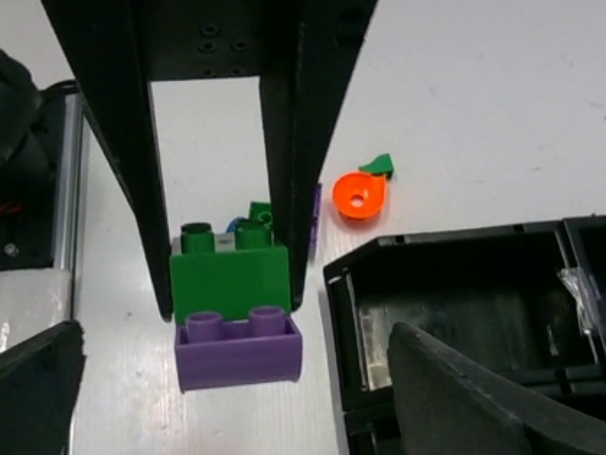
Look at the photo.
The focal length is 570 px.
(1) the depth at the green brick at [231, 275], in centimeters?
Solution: about 14.9 centimeters
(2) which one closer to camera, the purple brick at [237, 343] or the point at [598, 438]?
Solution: the point at [598, 438]
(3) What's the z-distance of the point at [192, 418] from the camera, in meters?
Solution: about 0.447 meters
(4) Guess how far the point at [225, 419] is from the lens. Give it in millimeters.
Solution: about 447 millimeters
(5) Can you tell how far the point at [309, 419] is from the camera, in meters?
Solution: about 0.448 meters
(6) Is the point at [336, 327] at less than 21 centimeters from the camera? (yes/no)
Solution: no
